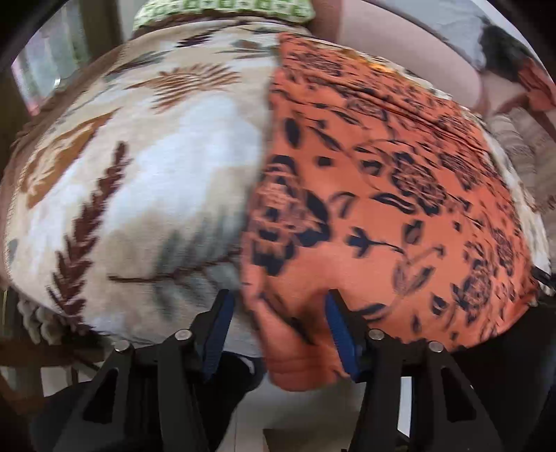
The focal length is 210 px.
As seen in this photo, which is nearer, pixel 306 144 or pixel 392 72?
pixel 306 144

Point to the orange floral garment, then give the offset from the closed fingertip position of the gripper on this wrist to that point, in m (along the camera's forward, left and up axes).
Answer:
[382, 174], offset (0.023, -0.086, 0.088)

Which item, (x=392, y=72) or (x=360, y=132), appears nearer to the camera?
(x=360, y=132)

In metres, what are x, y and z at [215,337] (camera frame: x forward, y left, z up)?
(0.080, 0.026, -0.041)

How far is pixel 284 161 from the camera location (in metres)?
0.120

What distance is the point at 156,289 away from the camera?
0.116m

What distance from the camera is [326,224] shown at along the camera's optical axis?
12.4 cm

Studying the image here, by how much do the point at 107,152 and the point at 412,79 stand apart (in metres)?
0.663

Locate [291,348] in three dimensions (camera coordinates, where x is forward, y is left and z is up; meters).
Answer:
(0.104, -0.008, -0.059)

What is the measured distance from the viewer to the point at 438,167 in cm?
17.6

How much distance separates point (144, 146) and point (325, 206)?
152 millimetres

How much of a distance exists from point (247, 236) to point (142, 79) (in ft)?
1.014

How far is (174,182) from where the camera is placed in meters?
0.130

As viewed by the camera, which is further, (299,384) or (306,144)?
(306,144)

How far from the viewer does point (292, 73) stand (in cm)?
17.6

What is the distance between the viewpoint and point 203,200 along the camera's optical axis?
0.417 feet

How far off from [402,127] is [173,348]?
0.298 metres

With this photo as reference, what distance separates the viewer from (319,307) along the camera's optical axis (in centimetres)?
11.8
